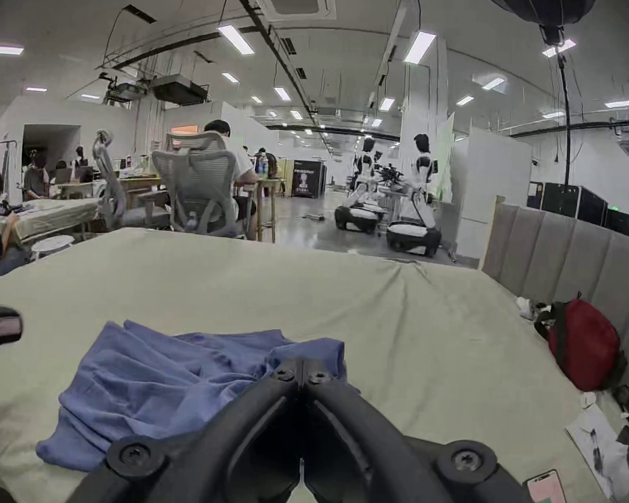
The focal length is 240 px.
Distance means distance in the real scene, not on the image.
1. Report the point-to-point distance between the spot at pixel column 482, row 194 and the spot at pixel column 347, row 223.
2.08 m
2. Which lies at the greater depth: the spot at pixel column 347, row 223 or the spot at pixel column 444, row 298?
The spot at pixel column 347, row 223
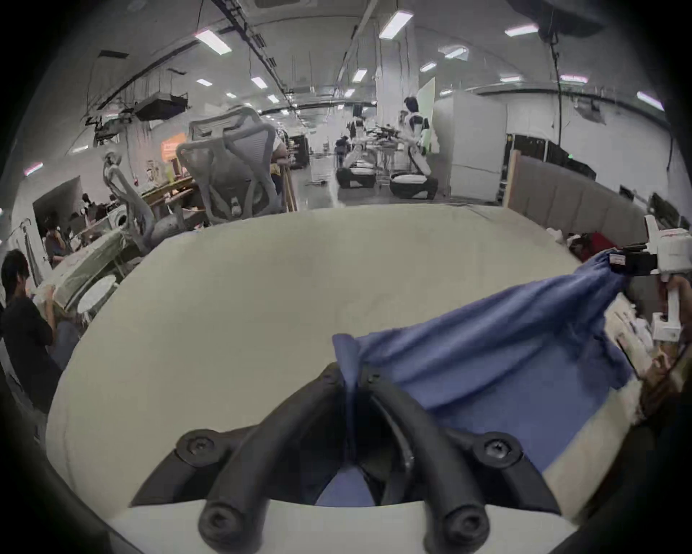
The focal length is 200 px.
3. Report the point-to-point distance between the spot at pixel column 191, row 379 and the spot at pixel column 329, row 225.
0.62 m
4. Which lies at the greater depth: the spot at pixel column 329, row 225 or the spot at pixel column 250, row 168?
The spot at pixel column 250, row 168
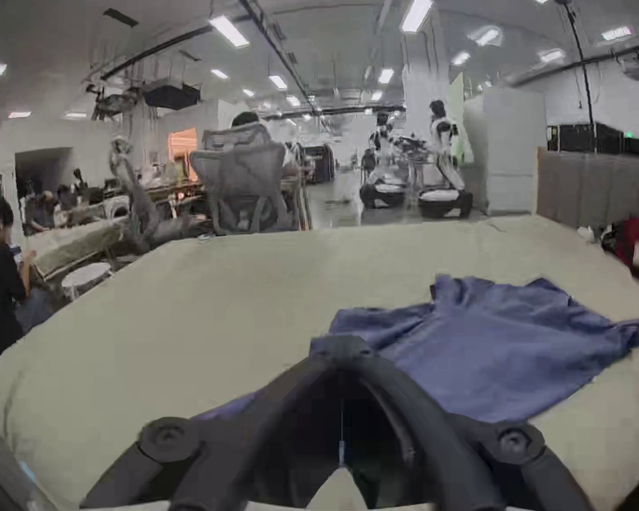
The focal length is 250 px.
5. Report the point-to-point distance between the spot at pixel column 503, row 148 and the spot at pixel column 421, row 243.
2.86 m
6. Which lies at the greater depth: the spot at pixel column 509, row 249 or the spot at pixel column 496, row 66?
The spot at pixel column 496, row 66
